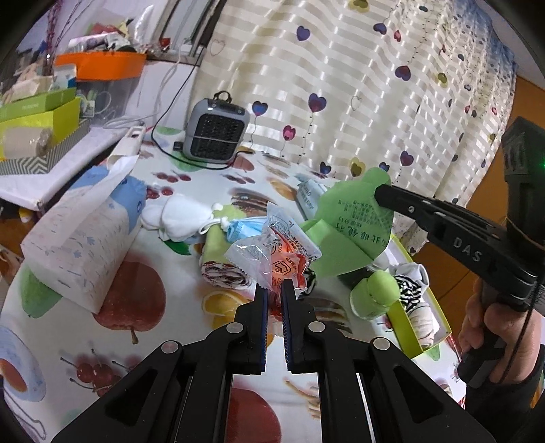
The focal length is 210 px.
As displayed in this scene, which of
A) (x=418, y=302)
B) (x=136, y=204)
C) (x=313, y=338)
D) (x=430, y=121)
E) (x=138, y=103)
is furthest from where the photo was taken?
(x=430, y=121)

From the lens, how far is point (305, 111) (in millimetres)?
585

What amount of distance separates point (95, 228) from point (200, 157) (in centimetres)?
30.4

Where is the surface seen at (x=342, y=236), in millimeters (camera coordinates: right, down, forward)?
(66, 5, 189)

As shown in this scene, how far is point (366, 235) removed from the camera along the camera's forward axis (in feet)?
0.590

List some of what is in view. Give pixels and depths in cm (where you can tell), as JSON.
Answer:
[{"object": "yellow-rimmed tray", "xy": [442, 321], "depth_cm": 28.7}, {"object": "rolled green towel", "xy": [218, 262], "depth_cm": 20.0}, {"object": "grey heater", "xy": [214, 131], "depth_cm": 35.9}, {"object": "green packet", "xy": [351, 226], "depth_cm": 18.5}, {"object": "tissue pack", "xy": [85, 238]}]

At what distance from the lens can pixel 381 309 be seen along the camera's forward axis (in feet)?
0.781

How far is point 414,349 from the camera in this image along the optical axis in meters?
0.218

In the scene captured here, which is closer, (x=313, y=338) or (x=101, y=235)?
(x=313, y=338)

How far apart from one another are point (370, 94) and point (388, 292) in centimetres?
62.3

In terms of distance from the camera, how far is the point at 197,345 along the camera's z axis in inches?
2.78

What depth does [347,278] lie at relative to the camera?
0.984 feet

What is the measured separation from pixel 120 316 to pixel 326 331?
7.00 inches

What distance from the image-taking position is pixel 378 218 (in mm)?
169

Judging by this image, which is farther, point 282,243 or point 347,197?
point 347,197

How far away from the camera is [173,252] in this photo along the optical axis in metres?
0.223

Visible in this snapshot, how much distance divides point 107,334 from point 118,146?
305 mm

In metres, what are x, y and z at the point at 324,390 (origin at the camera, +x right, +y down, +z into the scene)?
(0.017, 0.051, 0.052)
